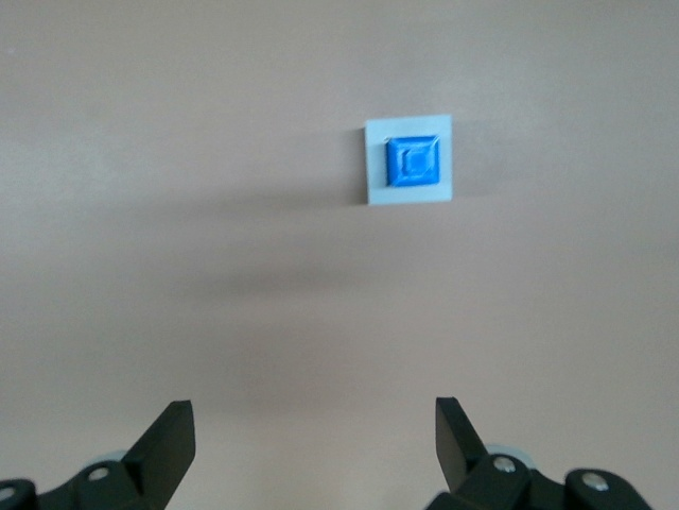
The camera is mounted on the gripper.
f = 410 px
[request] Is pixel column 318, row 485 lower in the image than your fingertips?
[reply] Yes.
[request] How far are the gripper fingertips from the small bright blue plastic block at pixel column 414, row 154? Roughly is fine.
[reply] About 32 cm.
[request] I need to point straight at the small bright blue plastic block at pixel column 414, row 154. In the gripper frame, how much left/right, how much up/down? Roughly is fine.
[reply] 8 cm to the right / 12 cm up.
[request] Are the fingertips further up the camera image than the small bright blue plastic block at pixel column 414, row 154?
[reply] No.
